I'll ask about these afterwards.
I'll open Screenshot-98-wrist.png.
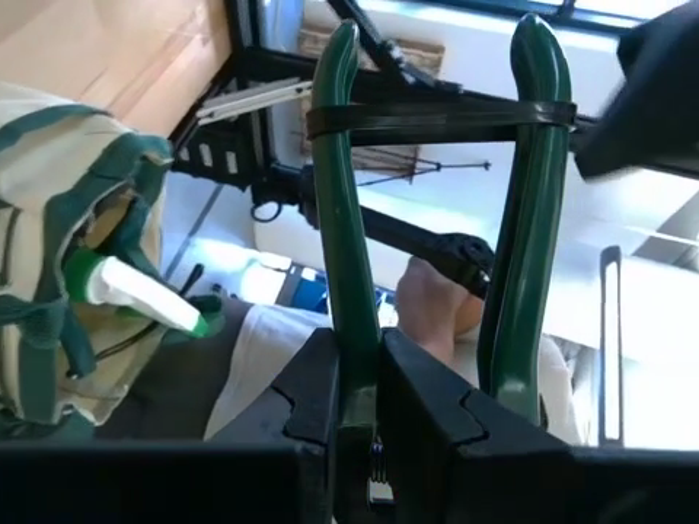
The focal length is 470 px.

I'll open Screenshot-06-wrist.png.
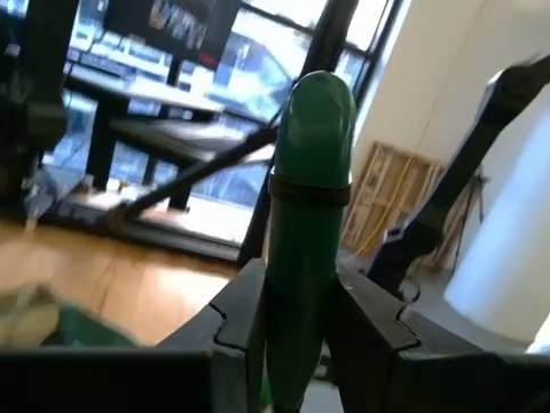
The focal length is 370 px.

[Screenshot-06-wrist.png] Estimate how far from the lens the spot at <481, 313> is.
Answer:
3277 mm
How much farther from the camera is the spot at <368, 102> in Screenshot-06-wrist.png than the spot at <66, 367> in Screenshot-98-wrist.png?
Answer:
3180 mm
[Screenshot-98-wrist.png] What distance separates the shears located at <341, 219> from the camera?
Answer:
104 mm
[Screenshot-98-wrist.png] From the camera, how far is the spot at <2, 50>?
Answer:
287 mm
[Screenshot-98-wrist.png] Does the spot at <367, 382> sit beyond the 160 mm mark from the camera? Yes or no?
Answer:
No
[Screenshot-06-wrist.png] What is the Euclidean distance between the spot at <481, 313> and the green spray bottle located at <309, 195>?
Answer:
3778 mm
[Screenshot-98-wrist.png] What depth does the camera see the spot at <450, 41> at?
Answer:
3378 mm
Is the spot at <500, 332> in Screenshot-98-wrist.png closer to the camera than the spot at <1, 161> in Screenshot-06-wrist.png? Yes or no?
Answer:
Yes
